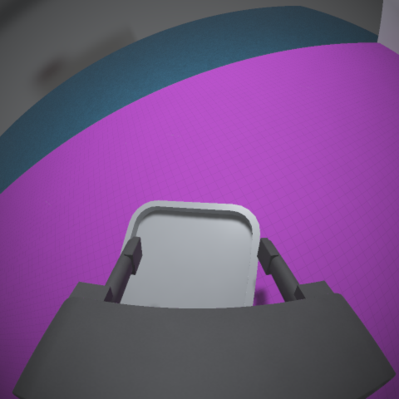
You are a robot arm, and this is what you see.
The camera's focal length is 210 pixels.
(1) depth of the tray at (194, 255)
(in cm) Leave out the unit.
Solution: 22.1
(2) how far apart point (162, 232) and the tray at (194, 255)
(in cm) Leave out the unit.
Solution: 4.9
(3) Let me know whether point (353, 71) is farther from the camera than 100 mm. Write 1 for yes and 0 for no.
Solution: 1
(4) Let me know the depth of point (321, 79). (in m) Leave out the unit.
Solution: 0.330
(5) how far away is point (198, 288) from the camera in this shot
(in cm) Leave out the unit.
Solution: 20.2
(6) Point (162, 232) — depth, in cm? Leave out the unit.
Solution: 24.2
